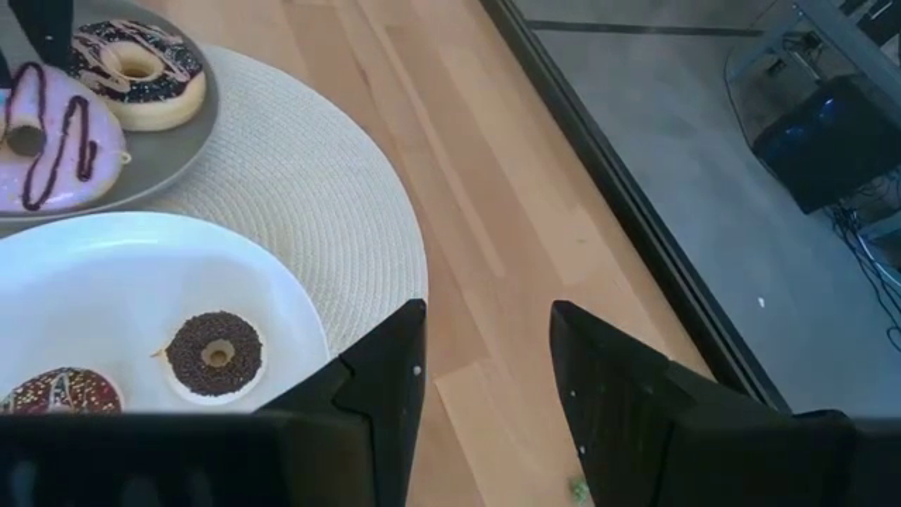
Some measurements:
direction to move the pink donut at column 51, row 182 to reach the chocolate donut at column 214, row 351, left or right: right
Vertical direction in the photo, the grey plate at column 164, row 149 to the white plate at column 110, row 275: down.
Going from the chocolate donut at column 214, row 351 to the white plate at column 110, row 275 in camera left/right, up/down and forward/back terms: 6.6cm to the left, 3.9cm up and 1.4cm forward.
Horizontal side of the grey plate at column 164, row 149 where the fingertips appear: right
